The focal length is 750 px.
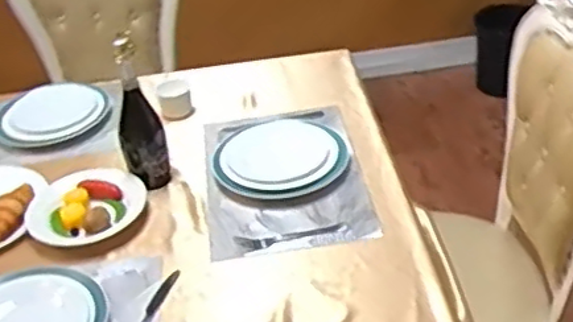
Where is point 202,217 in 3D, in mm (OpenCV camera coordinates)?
(-156, 104, 1390)

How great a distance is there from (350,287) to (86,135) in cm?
71.2

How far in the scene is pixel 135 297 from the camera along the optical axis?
123.9cm

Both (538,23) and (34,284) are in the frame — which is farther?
(538,23)

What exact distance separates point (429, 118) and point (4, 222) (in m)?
1.80

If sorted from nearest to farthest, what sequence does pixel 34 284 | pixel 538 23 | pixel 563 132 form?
pixel 34 284
pixel 563 132
pixel 538 23

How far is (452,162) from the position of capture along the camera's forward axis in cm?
245.9

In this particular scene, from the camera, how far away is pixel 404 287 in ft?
3.95

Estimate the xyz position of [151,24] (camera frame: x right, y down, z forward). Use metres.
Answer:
(-0.405, -0.409, 2.228)

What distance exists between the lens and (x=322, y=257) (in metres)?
1.30

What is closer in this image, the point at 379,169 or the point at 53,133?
the point at 379,169

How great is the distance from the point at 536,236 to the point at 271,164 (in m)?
0.54

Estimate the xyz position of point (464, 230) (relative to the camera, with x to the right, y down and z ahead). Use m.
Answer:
(0.416, 0.163, 1.768)

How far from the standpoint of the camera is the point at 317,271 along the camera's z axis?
127.4 cm

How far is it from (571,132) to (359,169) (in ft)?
1.28

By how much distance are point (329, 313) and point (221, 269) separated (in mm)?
218

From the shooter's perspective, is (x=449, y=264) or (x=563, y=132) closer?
(x=563, y=132)

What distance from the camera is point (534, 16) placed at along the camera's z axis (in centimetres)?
154.6

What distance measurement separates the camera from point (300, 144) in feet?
5.11

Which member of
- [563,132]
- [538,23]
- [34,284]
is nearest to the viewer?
[34,284]

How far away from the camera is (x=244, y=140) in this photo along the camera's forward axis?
161.1 centimetres

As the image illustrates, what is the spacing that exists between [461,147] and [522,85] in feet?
3.30

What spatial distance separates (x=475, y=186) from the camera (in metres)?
2.36
